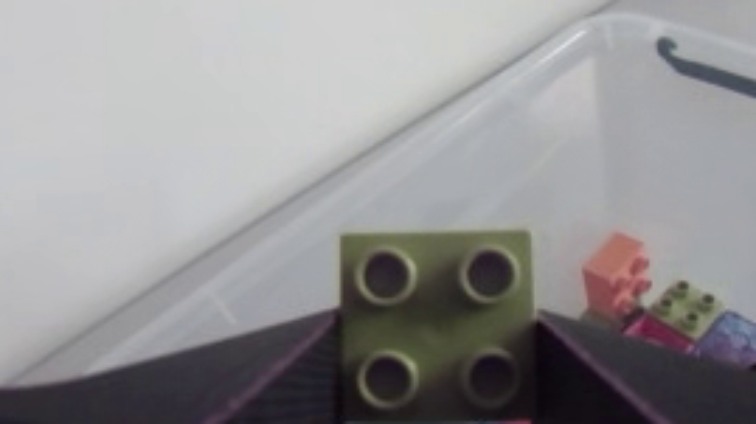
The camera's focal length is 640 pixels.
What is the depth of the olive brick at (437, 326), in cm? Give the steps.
Actual size ≈ 3.1 cm
Opposite edges: (437, 231), (437, 422)
Apparent size = 422 - 231 = 191 px
Distance = focal length * actual size / apparent size = 640 * 3.1 / 191 = 10.4 cm
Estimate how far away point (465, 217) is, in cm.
25.1
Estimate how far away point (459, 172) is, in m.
0.243
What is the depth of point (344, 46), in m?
0.510
